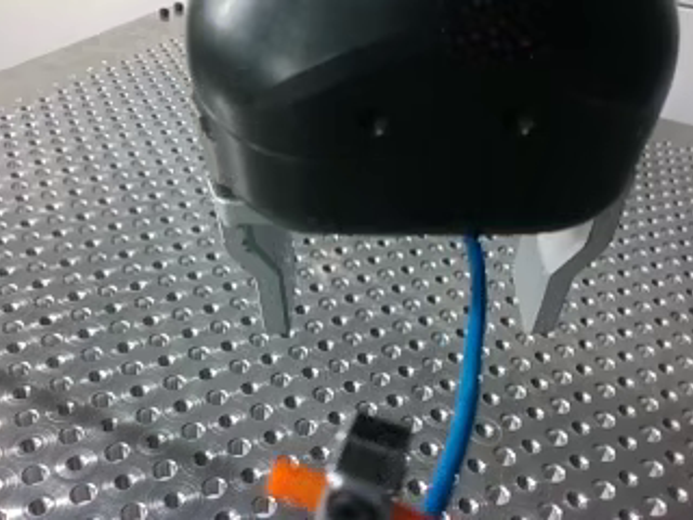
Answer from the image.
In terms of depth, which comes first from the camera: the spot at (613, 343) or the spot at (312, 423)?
The spot at (312, 423).
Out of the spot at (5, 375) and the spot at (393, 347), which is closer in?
The spot at (5, 375).
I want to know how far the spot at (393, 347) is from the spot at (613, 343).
11.9 centimetres.
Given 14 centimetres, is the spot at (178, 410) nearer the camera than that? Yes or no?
No.
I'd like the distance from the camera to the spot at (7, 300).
31.3 centimetres.
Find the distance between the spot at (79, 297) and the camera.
32.4 centimetres.
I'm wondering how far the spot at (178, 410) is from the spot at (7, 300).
10.8 centimetres.
